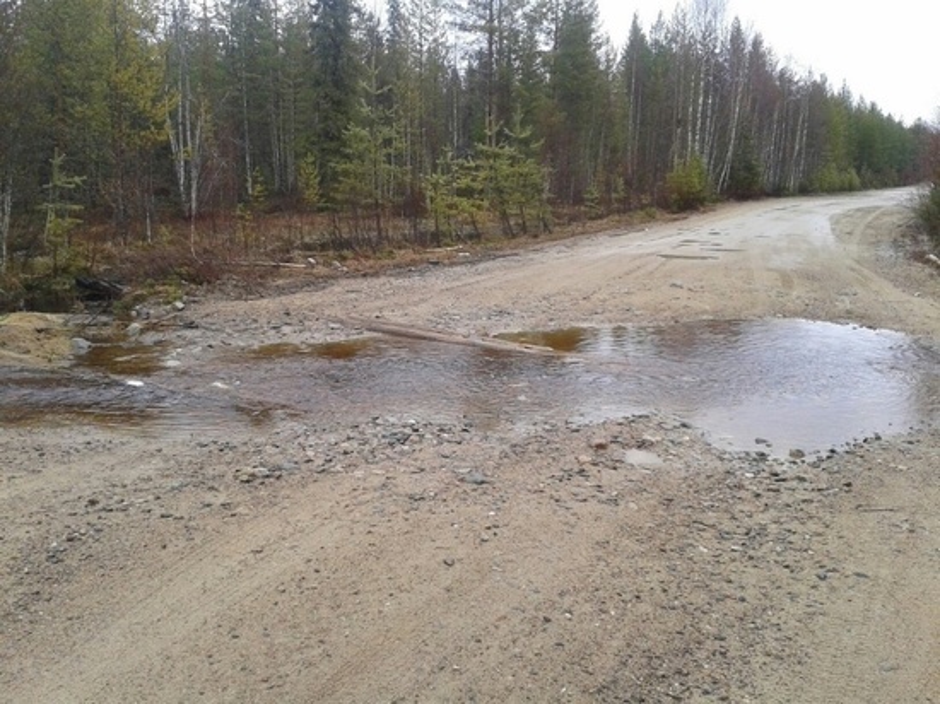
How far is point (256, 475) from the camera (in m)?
5.117
